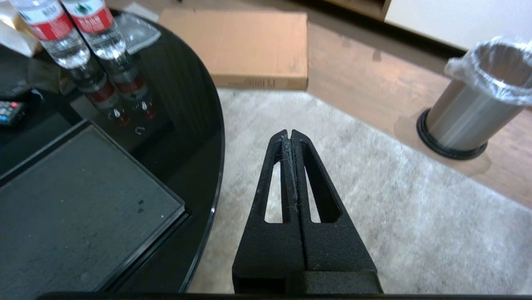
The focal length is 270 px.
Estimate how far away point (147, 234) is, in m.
0.35
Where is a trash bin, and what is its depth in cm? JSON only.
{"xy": [486, 95], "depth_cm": 70.8}
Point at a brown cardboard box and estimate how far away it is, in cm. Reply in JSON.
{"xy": [248, 45], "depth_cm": 115.8}
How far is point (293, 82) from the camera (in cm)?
107.0
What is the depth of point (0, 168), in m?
0.41
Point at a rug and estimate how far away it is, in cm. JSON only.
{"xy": [446, 232], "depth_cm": 78.5}
